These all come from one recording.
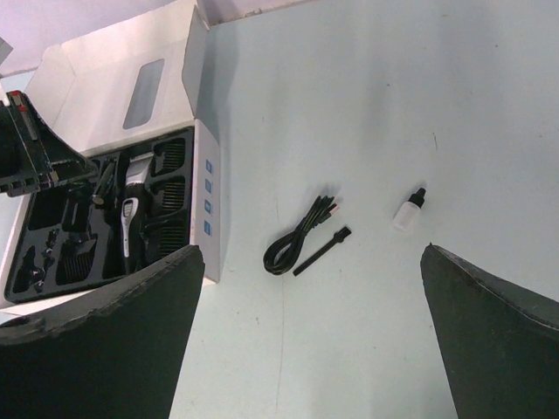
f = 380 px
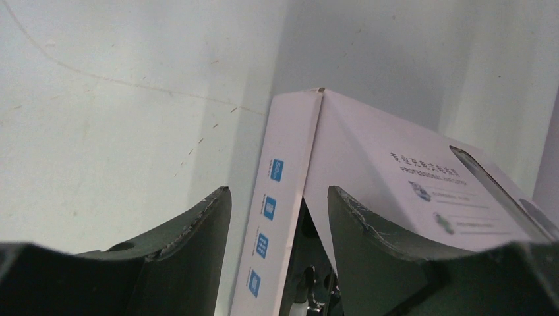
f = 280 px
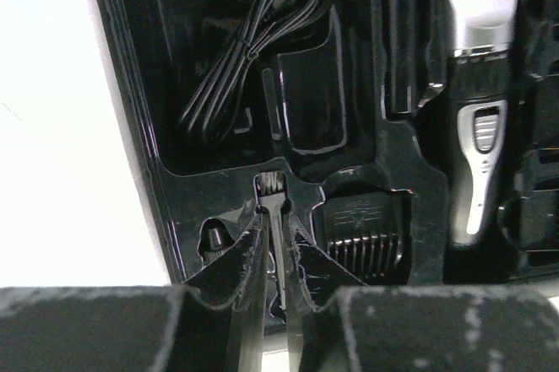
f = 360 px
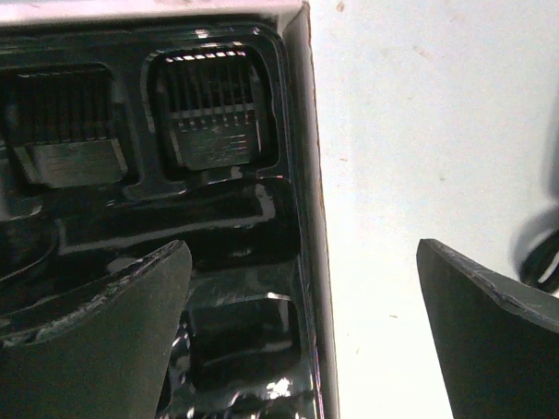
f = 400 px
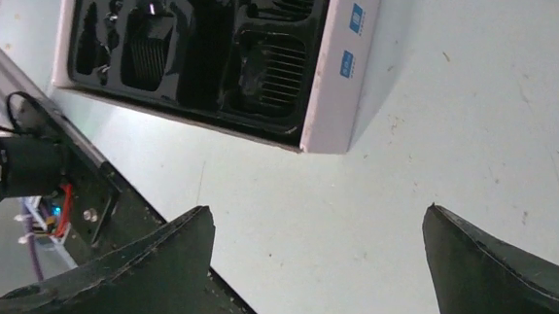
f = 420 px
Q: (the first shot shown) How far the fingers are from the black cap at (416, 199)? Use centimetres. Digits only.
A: 28.2
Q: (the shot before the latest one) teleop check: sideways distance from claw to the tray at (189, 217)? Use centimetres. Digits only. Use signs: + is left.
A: 5.5
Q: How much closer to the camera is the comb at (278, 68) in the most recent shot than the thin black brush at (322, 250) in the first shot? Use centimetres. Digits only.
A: 15.1
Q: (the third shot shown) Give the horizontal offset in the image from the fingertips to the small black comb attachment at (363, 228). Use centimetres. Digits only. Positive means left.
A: -4.7
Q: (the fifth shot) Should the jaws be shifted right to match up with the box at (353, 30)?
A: yes
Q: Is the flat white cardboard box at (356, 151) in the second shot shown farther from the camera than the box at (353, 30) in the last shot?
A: no
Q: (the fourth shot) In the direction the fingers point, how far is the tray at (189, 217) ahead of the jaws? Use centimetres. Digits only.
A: 3.5
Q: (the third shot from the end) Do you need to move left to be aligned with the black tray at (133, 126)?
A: yes
